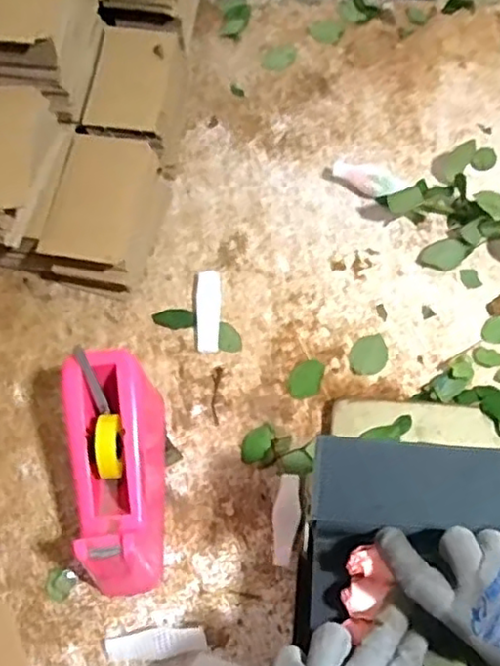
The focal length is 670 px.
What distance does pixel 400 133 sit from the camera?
844 millimetres

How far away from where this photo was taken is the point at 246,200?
796mm

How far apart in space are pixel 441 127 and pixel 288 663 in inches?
26.46

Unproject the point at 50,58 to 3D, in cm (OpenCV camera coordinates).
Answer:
(-19.0, -26.0, 69.4)

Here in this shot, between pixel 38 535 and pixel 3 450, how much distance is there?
0.310 feet

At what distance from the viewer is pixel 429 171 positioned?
2.653 feet

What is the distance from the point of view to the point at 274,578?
0.595 meters

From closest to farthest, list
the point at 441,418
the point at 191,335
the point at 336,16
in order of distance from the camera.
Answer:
the point at 441,418 → the point at 191,335 → the point at 336,16

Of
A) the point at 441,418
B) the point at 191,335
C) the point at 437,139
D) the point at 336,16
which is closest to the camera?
the point at 441,418

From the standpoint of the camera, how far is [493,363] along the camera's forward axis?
0.693 meters

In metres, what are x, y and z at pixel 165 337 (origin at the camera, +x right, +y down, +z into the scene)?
(-0.089, 0.006, 0.717)

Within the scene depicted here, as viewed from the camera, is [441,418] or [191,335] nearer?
[441,418]

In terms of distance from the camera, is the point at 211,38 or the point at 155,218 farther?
the point at 211,38

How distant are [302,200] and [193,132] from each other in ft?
0.527

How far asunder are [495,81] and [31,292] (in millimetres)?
619

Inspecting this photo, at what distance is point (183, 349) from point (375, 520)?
322 mm

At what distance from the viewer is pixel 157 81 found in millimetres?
776

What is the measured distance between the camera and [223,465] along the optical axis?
65.1 centimetres

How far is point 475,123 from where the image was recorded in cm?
83.9

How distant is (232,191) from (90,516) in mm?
414

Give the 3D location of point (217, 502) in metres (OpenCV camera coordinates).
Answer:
(-0.032, 0.164, 0.633)

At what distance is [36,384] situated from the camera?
69.9 centimetres

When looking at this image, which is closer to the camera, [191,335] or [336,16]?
[191,335]
